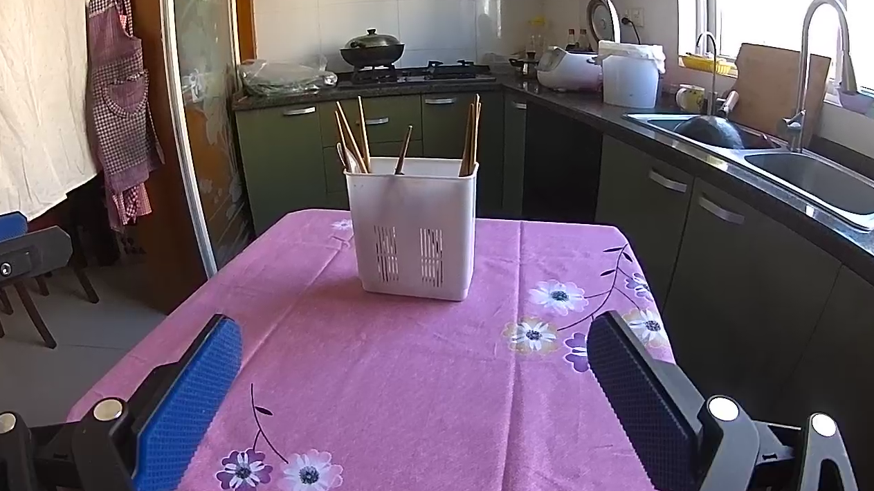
[request] At what distance from the camera does the white container at (411,219) appear? [cm] Digits only.
[reply] 46.2
[request] hey which is further back, the apron or the pink flowered cloth
[reply] apron
[request] Width across the white container at (411,219), please. [cm] Digits only.
[reply] 13.6
